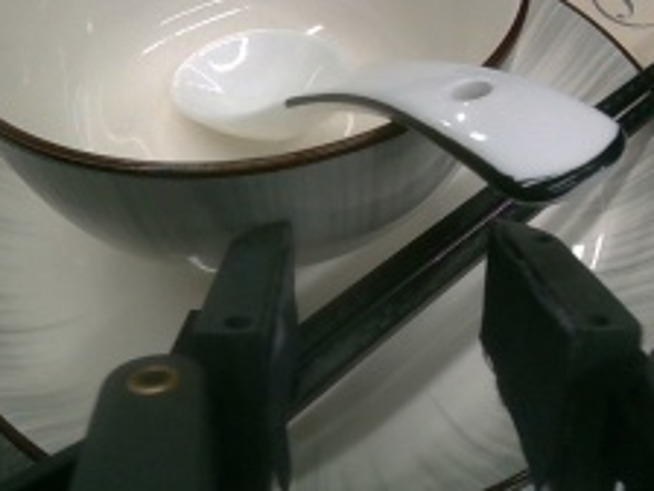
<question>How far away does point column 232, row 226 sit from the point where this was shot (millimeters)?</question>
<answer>103</answer>
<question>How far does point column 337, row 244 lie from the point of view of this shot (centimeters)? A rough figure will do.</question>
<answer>12</answer>
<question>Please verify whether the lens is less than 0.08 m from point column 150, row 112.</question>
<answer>No.</answer>
